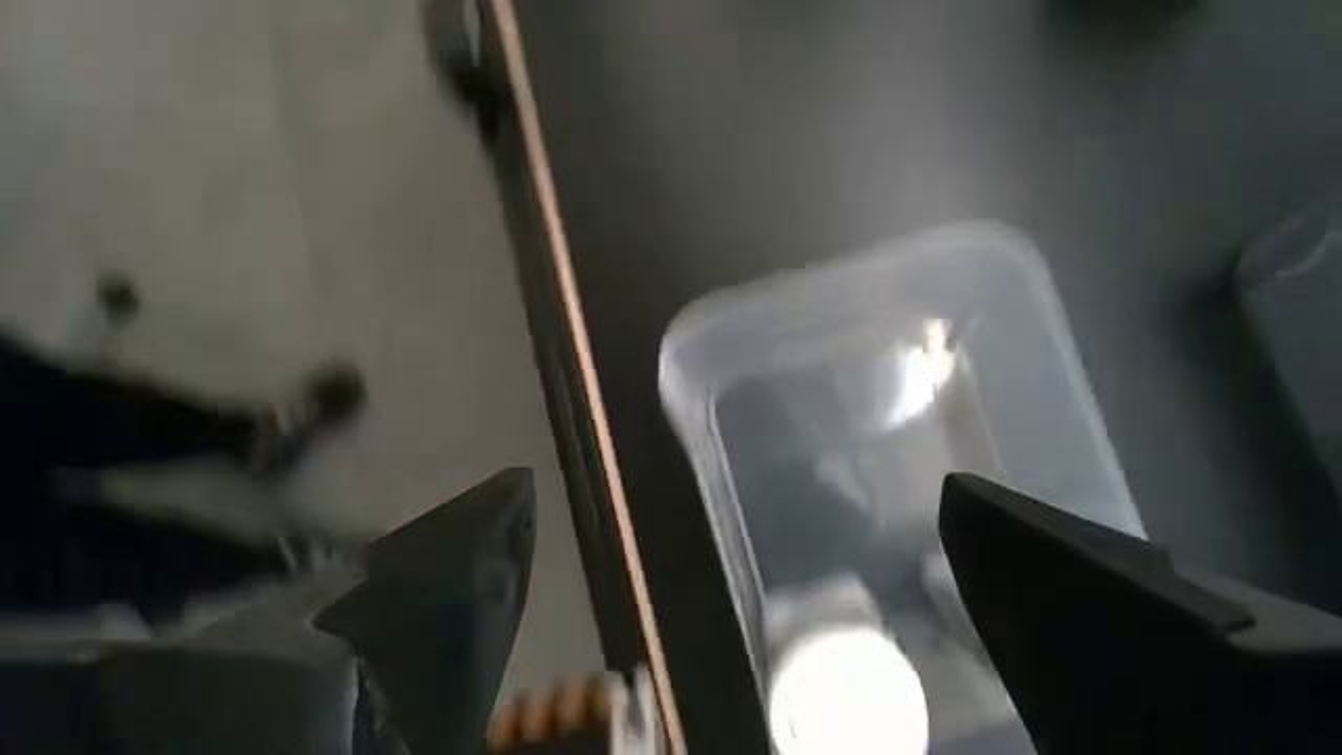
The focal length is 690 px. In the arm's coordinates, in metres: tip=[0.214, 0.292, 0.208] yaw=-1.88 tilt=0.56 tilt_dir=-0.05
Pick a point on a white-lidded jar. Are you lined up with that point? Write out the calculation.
White-lidded jar: pixel (839, 684)
Spot straight below the gripper: (768, 501)
Offset right in the image ~ 0.023 m
Offset up in the image ~ -0.057 m
Image right, in the arm's axes = (cos(yaw), sin(yaw)) = (cos(-1.88), sin(-1.88)) = (-0.304, -0.953)
Image up, in the arm's axes = (-sin(yaw), cos(yaw)) = (0.953, -0.304)
Move = offset right * image right + offset up * image up = 0.023 * (-0.304, -0.953) + (-0.057) * (0.953, -0.304) = (-0.061, -0.005) m
Target = tip + move = (0.214, 0.292) + (-0.061, -0.005) = (0.153, 0.287) m
Length of the move = sqrt((-0.061)**2 + (-0.005)**2) = 0.061 m
Lined up (within 0.02 m)? 0.061 >= 0.02, so no
